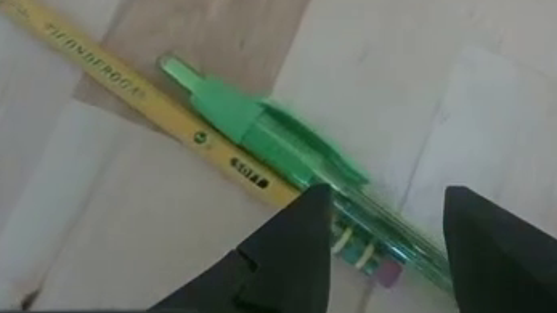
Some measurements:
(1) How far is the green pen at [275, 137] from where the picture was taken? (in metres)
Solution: Around 0.131m.
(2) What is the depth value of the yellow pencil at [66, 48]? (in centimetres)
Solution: That's 13.9cm.
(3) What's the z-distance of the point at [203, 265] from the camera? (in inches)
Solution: The camera is 5.3in from the point at [203, 265].
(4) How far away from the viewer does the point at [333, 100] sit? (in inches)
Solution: It's roughly 5.5in from the lens.
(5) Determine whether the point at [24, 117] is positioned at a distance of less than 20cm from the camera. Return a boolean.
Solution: True
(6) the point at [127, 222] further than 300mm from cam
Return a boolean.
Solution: False
